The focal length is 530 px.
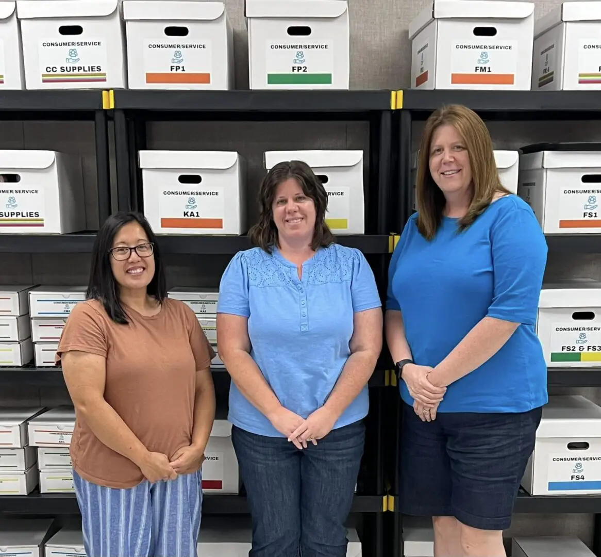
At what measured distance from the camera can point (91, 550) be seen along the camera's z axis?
144cm

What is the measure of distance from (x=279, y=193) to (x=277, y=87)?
435 millimetres

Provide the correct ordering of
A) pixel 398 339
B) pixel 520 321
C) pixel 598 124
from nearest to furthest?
pixel 520 321 < pixel 398 339 < pixel 598 124

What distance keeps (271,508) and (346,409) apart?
1.14ft

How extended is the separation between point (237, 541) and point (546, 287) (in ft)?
4.59

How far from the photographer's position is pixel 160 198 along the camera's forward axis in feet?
5.59

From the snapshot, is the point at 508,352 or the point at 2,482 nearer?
the point at 508,352

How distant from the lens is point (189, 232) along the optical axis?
5.60 feet

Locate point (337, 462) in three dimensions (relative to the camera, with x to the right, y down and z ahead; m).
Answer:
(0.11, 0.52, 1.48)

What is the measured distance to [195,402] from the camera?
154cm

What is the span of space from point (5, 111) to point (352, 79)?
1.24m

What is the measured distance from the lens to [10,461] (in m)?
1.82

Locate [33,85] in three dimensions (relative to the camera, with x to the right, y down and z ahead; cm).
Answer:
(-87, -63, 170)

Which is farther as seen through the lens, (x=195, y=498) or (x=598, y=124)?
(x=598, y=124)

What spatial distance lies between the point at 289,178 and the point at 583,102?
99 cm

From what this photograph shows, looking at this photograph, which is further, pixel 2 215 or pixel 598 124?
pixel 598 124

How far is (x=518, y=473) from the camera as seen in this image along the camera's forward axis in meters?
1.39

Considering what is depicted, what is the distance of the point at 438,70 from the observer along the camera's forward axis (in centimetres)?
169

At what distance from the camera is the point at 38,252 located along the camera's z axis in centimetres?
202

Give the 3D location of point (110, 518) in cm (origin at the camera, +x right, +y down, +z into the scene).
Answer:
(-51, 64, 140)

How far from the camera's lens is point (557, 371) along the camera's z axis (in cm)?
175

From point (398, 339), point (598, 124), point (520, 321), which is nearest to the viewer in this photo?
point (520, 321)

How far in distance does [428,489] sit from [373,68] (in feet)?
4.96
